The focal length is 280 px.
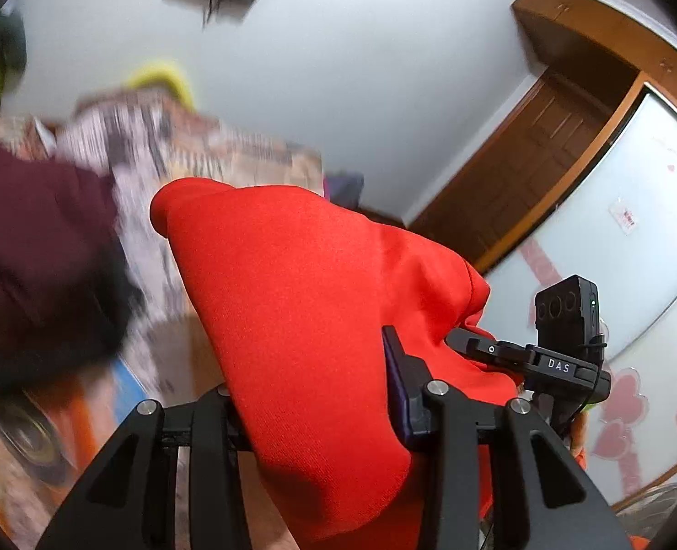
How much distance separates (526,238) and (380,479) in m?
1.40

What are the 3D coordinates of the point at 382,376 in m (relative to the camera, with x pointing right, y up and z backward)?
(0.014, -0.033, -0.088)

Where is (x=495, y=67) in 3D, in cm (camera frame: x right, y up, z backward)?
(116.9, 150.7, -139.9)

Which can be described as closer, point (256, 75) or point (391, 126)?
point (256, 75)

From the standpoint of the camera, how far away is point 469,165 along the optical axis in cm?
205.5

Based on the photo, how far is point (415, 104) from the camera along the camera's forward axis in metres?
1.54

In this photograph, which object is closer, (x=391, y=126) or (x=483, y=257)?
(x=483, y=257)

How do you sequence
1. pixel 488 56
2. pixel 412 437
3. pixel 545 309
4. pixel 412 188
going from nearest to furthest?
pixel 412 437 < pixel 545 309 < pixel 488 56 < pixel 412 188

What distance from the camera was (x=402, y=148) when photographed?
1.85 m

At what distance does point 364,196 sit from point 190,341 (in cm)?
198.2

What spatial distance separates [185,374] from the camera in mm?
295

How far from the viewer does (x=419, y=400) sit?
0.252ft

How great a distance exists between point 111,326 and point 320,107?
1.51 meters

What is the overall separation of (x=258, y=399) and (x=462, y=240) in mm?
2295

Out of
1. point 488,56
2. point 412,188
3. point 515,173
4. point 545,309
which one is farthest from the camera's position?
point 412,188

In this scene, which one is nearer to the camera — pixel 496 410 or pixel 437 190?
pixel 496 410

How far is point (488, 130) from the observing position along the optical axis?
1.88m

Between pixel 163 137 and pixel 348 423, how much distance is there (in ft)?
2.23

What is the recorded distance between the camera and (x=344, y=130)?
61.70 inches

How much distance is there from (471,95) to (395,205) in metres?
1.16

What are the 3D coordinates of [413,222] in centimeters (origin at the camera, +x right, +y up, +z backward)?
(68.9, 48.0, -247.8)

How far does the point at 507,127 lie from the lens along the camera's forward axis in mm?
1762

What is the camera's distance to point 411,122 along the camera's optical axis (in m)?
1.67
